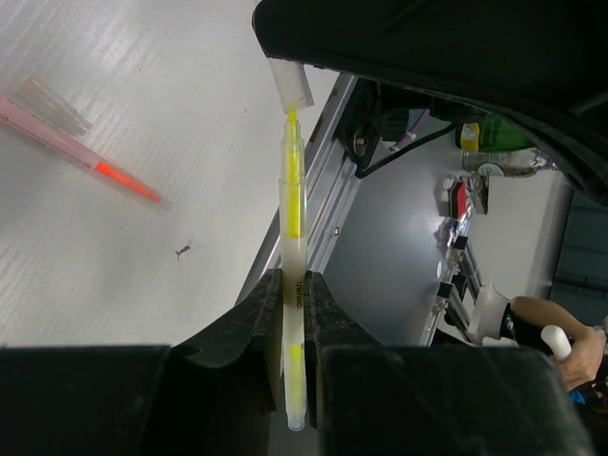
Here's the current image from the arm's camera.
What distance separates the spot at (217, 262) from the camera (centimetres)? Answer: It's 29.0 cm away.
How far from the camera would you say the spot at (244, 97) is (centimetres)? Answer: Roughly 28.5 cm from the viewpoint.
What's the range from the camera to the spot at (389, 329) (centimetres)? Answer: 59.0 cm from the camera.
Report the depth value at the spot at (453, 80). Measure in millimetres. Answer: Around 92 mm.
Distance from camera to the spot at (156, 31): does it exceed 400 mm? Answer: nope
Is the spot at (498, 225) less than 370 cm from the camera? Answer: yep
